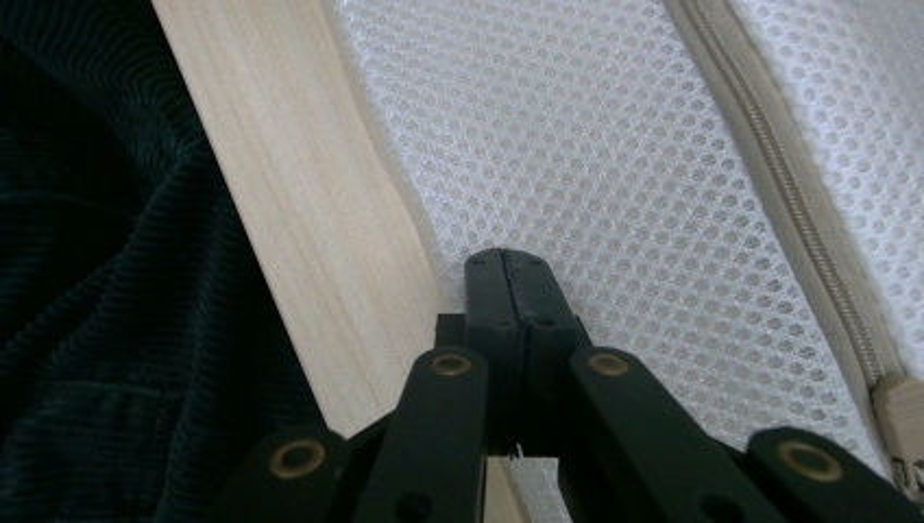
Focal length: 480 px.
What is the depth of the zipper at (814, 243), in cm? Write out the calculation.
True size ≈ 1.3 cm
Edges: (788, 256), (845, 229)
Apparent size = √((845 - 788)² + (256 - 229)²) = 63 px
Depth = focal length · true size / apparent size = 480 · 1.3 / 63 = 9.9 cm
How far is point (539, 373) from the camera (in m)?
0.073
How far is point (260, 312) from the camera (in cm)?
13.9
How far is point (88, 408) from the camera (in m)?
0.137
